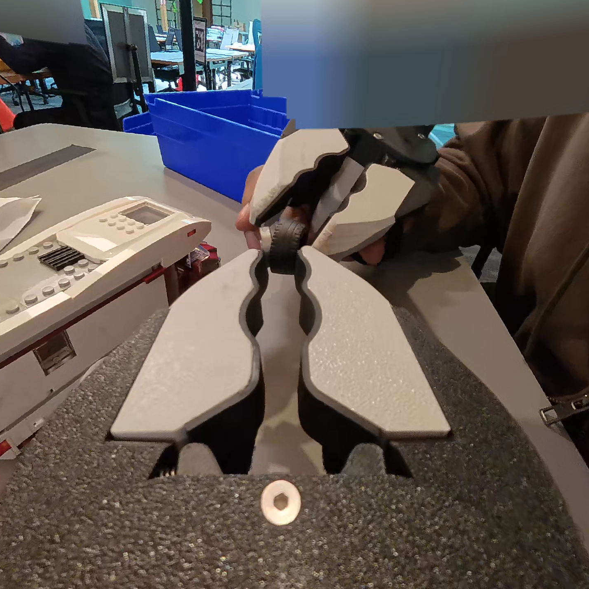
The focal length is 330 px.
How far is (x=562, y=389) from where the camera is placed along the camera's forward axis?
24.7cm

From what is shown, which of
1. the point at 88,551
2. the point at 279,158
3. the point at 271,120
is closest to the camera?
the point at 88,551

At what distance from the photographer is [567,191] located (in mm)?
249

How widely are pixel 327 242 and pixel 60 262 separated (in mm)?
144

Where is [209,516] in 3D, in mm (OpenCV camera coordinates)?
(-13, 32, 50)

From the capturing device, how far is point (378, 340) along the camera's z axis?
8.5 cm

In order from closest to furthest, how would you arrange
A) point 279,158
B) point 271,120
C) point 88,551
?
point 88,551
point 279,158
point 271,120

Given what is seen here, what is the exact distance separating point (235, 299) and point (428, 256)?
32.6cm

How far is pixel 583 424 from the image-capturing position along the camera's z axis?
0.22 metres

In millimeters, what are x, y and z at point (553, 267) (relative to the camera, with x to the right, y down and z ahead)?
(194, -22, 255)

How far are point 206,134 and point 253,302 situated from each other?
15.12 inches

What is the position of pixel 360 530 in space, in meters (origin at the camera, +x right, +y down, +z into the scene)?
(0.009, 0.033, 0.049)

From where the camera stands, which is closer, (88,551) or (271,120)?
(88,551)

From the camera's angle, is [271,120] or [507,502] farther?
[271,120]

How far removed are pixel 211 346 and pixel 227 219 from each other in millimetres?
340

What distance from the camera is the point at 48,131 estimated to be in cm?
60.7

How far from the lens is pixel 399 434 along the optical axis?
0.214 ft

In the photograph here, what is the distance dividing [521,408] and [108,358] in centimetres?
25.4

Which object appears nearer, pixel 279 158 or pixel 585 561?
pixel 585 561

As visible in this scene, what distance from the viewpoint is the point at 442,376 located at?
0.251ft

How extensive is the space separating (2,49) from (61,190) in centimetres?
189.8

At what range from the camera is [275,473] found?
0.18 m

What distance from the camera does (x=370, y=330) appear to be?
0.290 feet
